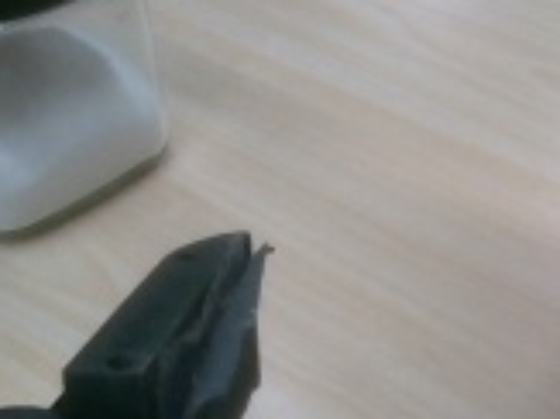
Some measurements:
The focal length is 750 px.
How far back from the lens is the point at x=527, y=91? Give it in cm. Around 29.3 centimetres.
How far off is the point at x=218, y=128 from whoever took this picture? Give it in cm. Around 28.2 centimetres.
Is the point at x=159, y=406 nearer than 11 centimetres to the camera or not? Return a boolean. True
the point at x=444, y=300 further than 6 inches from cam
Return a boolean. True
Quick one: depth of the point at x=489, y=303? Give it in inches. Around 8.3 inches.
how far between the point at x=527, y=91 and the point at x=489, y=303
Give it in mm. Around 119 millimetres.
